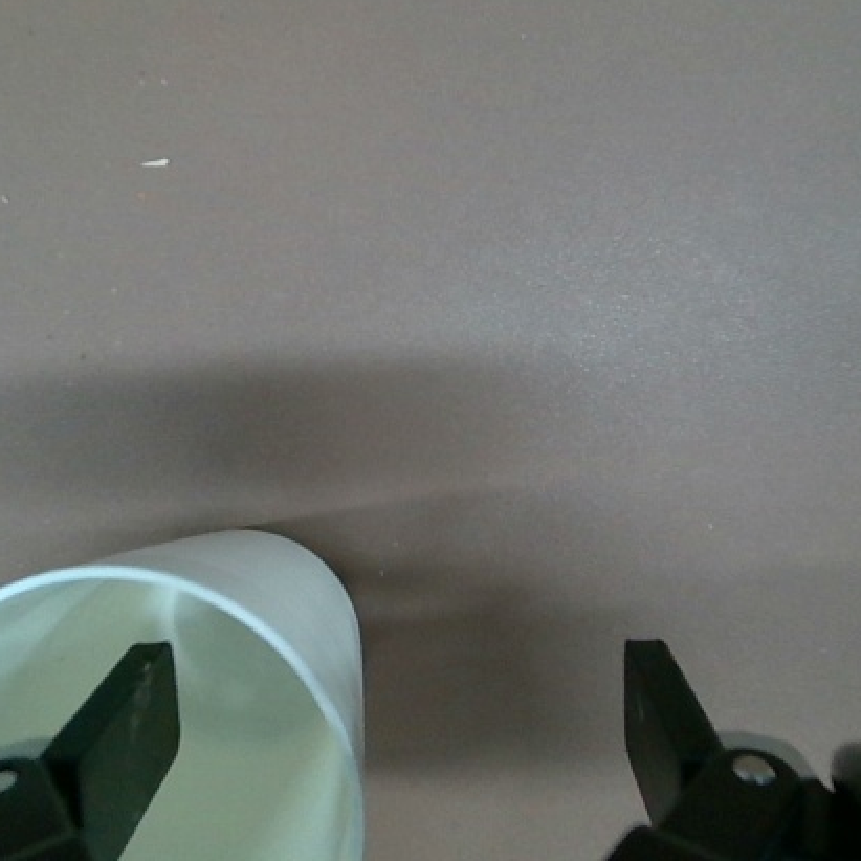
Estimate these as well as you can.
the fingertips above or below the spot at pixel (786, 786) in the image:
above
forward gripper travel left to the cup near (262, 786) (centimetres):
2.7
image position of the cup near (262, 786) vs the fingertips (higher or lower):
lower
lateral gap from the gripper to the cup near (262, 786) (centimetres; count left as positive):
3.5
